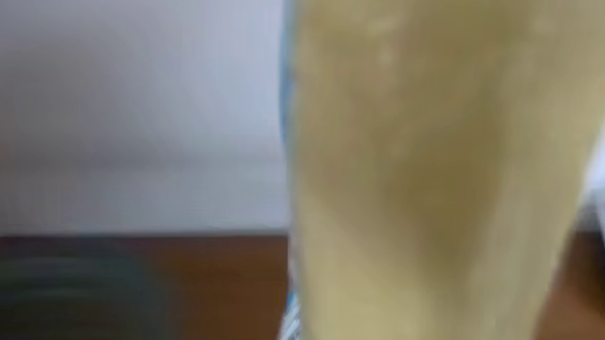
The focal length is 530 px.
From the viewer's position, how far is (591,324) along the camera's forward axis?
566 millimetres

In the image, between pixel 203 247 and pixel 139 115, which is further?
pixel 203 247

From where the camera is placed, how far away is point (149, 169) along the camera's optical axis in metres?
0.625

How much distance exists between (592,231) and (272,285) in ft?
1.334

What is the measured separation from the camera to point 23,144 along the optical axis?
2.038ft

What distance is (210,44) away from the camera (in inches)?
19.48

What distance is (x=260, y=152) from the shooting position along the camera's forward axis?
584 millimetres

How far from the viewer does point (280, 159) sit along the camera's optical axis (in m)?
0.589

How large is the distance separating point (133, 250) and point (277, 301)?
21.0 centimetres

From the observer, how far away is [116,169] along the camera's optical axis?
0.632 m

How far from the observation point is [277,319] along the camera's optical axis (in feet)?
2.075

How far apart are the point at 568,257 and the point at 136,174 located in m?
0.529

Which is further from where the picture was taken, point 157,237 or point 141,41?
point 157,237

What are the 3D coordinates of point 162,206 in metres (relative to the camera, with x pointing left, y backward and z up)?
(0.163, -0.672, -0.044)

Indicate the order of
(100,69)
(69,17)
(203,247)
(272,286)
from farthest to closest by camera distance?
(203,247) > (272,286) > (100,69) > (69,17)

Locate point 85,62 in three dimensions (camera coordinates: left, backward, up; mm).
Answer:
(197, -531, 99)

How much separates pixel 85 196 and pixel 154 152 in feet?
0.423

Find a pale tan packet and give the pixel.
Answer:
(457, 167)
